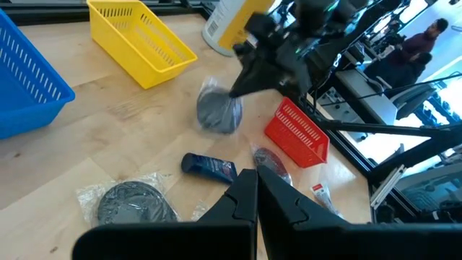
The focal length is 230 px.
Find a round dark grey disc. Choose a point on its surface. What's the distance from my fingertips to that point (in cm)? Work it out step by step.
Where the fingertips would meet: at (254, 173), depth ≈ 11.0 cm
Round dark grey disc: at (133, 203), depth ≈ 26.3 cm
Ahead = object depth - fingertip depth = 26.3 - 11.0 = 15.3 cm
Right of the fingertips ≈ -12.2 cm
Down from the fingertips ≈ 6.1 cm
Distance = sqrt(ahead^2 + right^2 + down^2) = sqrt(15.3^2 + (-12.2)^2 + 6.1^2) = 20.5 cm
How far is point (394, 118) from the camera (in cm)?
118.7
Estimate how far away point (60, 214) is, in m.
0.23
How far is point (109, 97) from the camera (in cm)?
33.6
